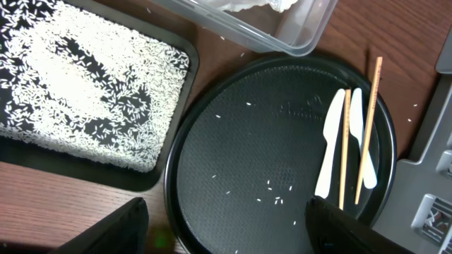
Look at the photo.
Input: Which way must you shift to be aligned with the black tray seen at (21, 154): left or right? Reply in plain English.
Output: To bring the tool in line with the black tray seen at (21, 154), nudge it left.
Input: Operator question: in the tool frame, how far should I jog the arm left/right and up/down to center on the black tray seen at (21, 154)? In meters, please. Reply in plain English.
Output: To line the gripper up with the black tray seen at (21, 154) in its own frame, it should move 0.233 m to the left and 0.068 m down.
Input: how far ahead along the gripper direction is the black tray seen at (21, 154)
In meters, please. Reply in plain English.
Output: The forward offset of the black tray seen at (21, 154) from the gripper's fingertips along the gripper's axis is 0.145 m.
